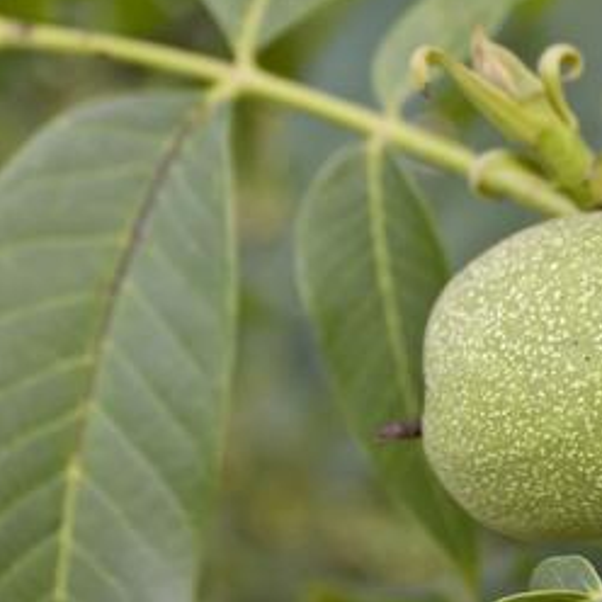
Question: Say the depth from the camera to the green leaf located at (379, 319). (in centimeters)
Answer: around 33.8 cm

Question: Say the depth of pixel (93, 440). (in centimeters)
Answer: around 32.1 cm

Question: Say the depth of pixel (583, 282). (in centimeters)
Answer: around 28.7 cm

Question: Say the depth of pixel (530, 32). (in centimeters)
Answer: around 47.4 cm

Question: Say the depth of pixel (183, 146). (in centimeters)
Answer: around 34.5 cm

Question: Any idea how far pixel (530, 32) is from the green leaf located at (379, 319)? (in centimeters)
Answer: around 14.7 cm

